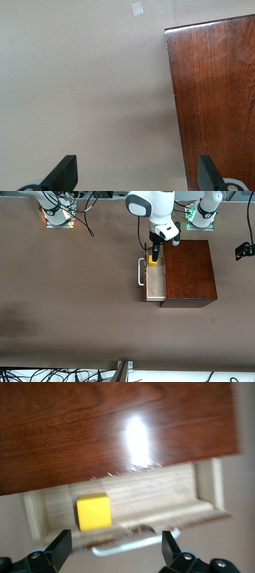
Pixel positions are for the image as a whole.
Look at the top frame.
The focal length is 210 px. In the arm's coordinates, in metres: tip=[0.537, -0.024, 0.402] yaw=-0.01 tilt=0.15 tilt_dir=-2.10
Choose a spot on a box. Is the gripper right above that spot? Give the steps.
Box: at (244, 104)
Spot straight below the gripper: (158, 74)
Error right in the image ≈ 0.156 m
Error up in the image ≈ -0.015 m
Image right, in the arm's axes = (cos(yaw), sin(yaw)) = (cos(-0.01), sin(-0.01)) = (1.000, -0.010)
Image up, in the arm's axes = (-sin(yaw), cos(yaw)) = (0.010, 1.000)
Move = error right × image right + error up × image up = 0.156 × (1.000, -0.010) + (-0.015) × (0.010, 1.000) = (0.156, -0.017) m
New position = tip + move = (0.537, -0.024) + (0.156, -0.017) = (0.693, -0.041) m
Distance to move = √(0.156² + (-0.017)²) = 0.157 m
Lined up (within 0.02 m)? 0.157 ≥ 0.02, so no
